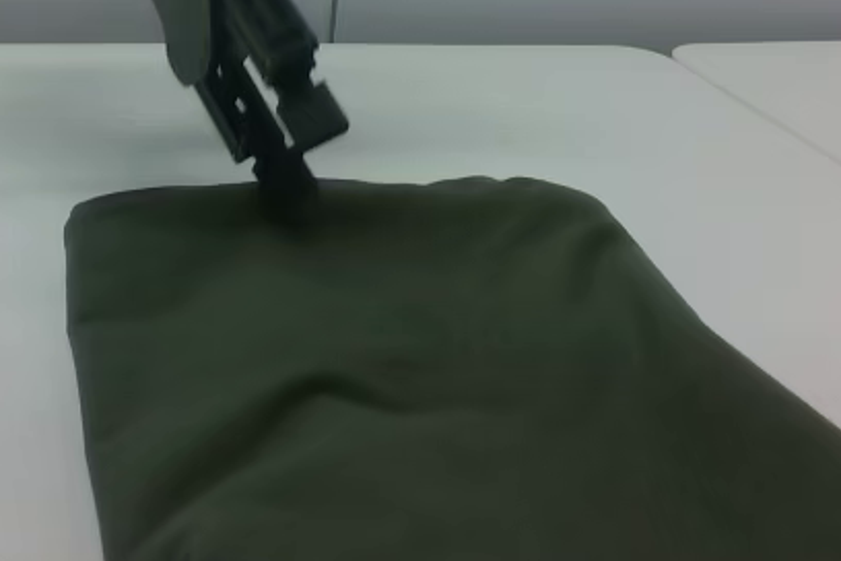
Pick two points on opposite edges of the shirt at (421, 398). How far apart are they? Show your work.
Actual size ≈ 23.8 cm
Edges: (79, 398), (796, 398)
Apparent size = 796 - 79 = 717 px
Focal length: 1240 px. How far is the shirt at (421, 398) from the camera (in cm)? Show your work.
Distance = focal length × actual size / apparent size = 1240 × 23.8 / 717 = 41.2 cm
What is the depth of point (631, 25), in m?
0.888
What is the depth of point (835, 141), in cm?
68.3
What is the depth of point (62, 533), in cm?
35.2
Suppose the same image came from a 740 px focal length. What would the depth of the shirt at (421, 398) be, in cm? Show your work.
Distance = focal length × actual size / apparent size = 740 × 23.8 / 717 = 24.6 cm
